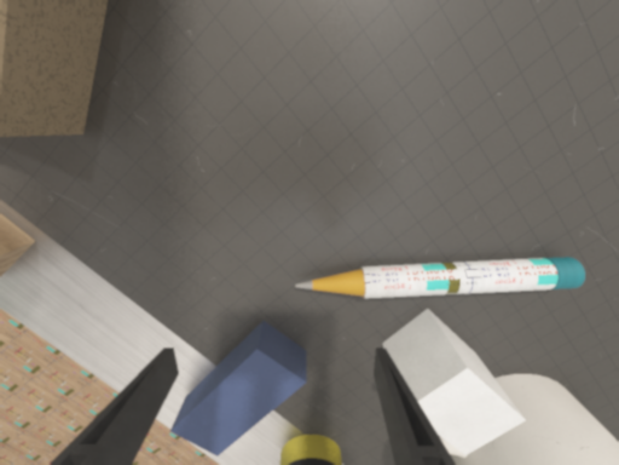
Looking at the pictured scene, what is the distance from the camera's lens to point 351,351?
172 mm

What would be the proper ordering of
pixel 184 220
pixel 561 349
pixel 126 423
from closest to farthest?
pixel 126 423, pixel 184 220, pixel 561 349

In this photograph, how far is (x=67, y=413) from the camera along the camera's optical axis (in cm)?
131.4

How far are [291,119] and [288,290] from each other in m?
0.089

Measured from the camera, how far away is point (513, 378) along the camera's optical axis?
0.583 ft

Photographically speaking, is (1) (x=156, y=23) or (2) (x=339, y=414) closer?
(1) (x=156, y=23)

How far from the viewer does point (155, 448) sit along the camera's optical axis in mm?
1408

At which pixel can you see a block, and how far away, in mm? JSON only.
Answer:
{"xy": [451, 384], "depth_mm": 125}

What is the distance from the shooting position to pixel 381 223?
0.468 ft

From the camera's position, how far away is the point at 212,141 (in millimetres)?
128

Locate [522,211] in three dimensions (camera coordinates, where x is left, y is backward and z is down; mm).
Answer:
(-108, -141, -11)

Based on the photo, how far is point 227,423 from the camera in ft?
0.527

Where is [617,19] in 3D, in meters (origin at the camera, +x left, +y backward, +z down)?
(-0.125, -0.113, -0.086)

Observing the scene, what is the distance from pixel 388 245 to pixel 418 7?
0.103 metres

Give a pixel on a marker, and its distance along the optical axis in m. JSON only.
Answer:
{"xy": [455, 277], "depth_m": 0.137}

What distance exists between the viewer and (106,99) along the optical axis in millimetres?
121

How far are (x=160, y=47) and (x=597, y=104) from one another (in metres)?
0.192

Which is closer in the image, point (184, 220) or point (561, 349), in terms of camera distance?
point (184, 220)

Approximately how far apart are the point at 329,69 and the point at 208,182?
0.075 metres
